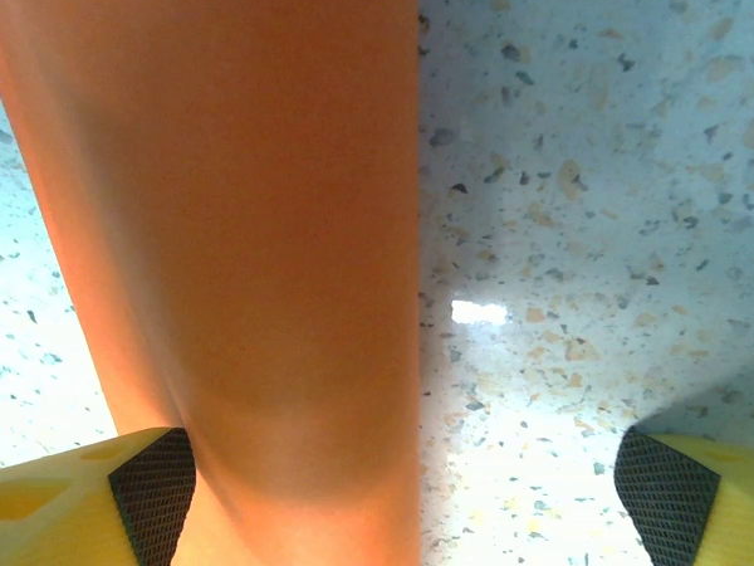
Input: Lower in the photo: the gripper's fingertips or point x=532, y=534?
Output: Point x=532, y=534.
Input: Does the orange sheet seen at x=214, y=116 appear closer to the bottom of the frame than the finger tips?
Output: No.
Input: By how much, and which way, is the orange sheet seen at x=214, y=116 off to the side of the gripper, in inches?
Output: Left: 1.0 inches.
